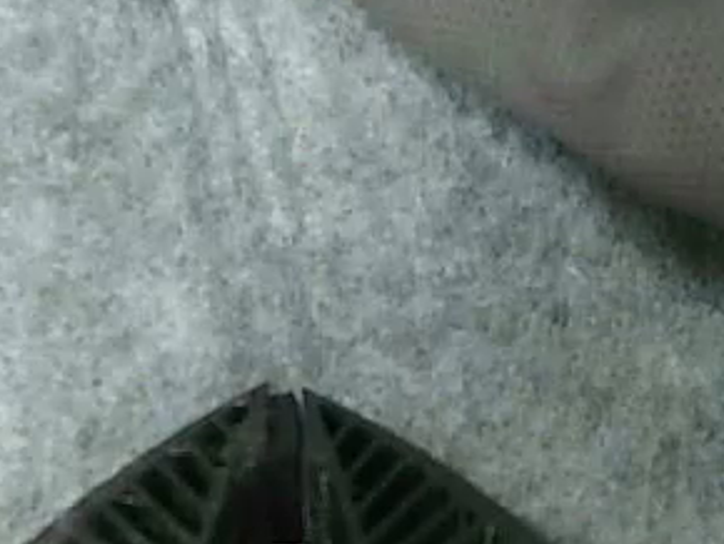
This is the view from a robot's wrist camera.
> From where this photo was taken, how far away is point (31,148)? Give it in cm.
approx. 15.1 centimeters
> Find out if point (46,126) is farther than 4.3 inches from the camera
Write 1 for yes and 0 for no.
1
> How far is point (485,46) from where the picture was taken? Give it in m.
approx. 0.153 meters
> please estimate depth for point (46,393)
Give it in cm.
approx. 15.1 centimeters
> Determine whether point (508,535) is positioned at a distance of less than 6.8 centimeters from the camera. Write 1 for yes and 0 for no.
0
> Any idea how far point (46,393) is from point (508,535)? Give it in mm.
approx. 71 millimeters
